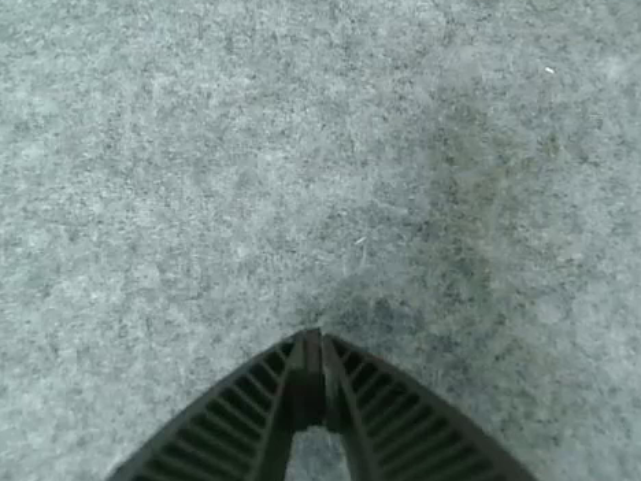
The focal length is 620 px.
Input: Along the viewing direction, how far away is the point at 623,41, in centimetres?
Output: 19.1 centimetres
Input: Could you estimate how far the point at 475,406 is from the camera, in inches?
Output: 6.1 inches
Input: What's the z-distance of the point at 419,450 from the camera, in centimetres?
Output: 9.4 centimetres
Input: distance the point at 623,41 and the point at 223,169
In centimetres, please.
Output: 13.1 centimetres
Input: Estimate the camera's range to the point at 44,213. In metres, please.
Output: 0.171 metres
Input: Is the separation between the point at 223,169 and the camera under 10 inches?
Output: Yep
